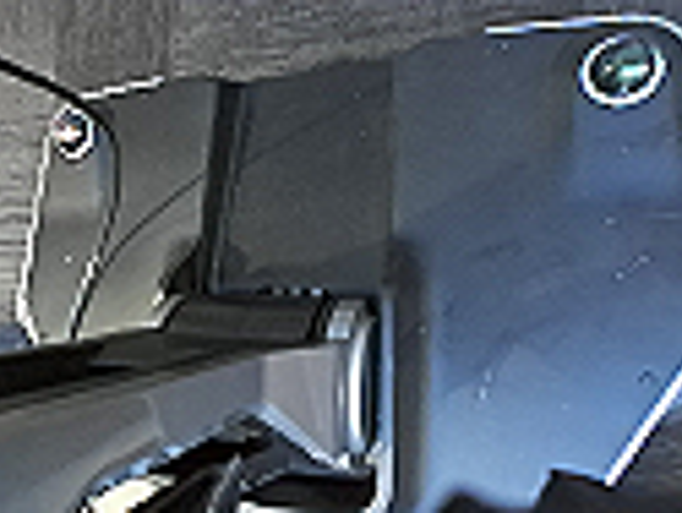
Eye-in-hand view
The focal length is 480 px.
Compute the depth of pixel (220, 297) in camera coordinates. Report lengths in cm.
~37.9 cm.
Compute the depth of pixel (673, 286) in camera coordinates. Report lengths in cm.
~35.1 cm.
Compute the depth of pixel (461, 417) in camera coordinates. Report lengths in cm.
~36.9 cm.
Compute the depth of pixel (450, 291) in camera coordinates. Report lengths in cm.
~38.9 cm.
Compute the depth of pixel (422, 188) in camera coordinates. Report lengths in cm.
~41.2 cm.
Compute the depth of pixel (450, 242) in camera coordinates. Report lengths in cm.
~39.7 cm.
